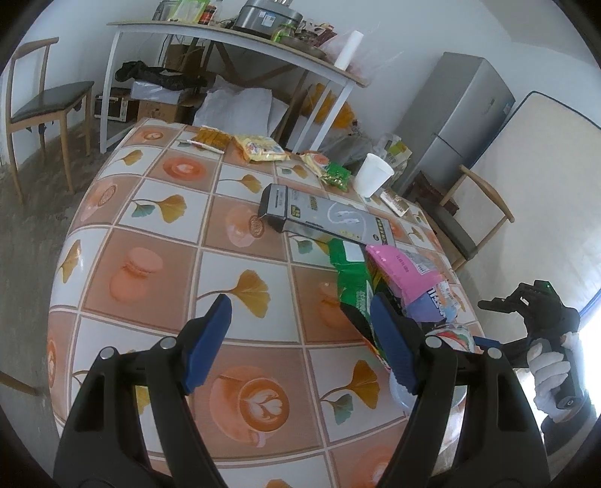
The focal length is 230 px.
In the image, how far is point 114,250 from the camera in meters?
0.162

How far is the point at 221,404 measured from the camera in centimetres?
12.4

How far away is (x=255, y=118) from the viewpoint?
1.275 metres

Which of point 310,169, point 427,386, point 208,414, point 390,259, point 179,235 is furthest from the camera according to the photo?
point 310,169

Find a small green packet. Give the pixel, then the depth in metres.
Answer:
(336, 174), 0.439 metres

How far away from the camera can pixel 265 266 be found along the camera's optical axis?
0.787 ft

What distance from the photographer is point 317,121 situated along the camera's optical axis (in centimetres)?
160.0

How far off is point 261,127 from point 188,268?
1358mm

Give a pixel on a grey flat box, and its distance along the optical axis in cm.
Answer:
[322,214], 31.4 cm

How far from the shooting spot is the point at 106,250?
15.6 centimetres

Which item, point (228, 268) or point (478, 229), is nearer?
point (228, 268)

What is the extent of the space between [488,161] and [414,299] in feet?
6.301

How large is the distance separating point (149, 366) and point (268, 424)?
119 millimetres

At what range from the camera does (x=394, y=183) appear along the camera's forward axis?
73.30 inches

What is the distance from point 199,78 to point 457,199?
80.89 inches

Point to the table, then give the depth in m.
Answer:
[157,233], 0.202 m

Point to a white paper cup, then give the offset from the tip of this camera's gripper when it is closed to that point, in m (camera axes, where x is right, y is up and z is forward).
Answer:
(372, 174), offset (0.149, 0.172, 0.335)

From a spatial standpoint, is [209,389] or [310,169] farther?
[310,169]

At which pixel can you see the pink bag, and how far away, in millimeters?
(401,270), 239 millimeters

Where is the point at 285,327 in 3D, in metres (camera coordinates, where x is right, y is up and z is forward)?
(-0.015, -0.081, 0.198)

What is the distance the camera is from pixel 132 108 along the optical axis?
108.2cm

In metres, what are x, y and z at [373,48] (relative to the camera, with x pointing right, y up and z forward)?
(0.283, 0.759, 0.656)

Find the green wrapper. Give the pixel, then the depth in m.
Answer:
[352,285], 0.188 m
